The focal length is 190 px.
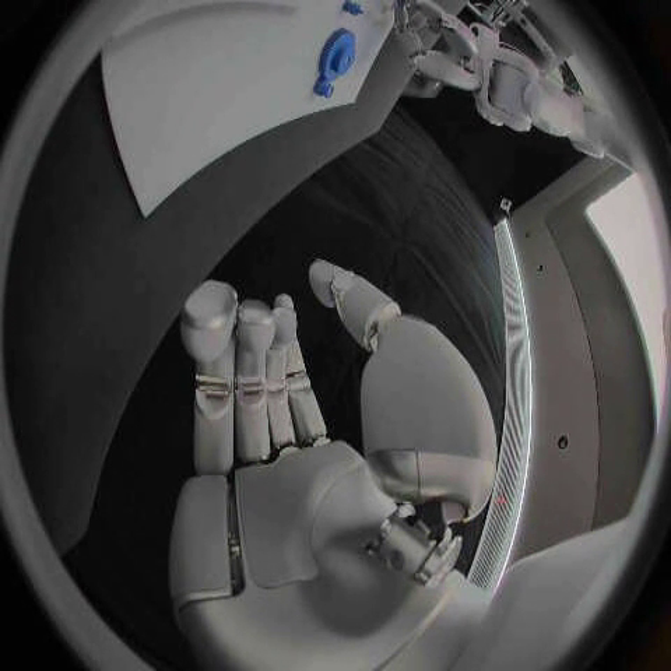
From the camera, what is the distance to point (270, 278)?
574mm

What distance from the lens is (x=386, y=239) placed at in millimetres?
838

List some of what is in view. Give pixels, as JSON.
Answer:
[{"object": "blue disc", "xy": [336, 58]}, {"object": "board", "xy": [210, 99]}]

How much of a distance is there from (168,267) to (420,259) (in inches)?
41.24

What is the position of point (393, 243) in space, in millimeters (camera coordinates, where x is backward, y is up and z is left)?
(-854, 357, -310)

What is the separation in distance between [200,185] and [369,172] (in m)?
1.082

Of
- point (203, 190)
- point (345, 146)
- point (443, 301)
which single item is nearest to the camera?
point (203, 190)

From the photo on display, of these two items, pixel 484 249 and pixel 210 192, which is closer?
pixel 210 192

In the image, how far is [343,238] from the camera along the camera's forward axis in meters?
0.731

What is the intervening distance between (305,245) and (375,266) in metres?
0.305

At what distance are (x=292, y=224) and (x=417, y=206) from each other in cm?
88.7

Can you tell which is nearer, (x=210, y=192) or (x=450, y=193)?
(x=210, y=192)

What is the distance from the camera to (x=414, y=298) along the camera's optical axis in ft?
2.713

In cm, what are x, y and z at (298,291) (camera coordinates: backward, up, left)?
(-60.3, 11.3, 10.4)

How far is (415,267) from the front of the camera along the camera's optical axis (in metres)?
0.886

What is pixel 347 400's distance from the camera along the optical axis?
587 millimetres

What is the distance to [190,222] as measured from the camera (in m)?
0.154

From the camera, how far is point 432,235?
1.045 metres
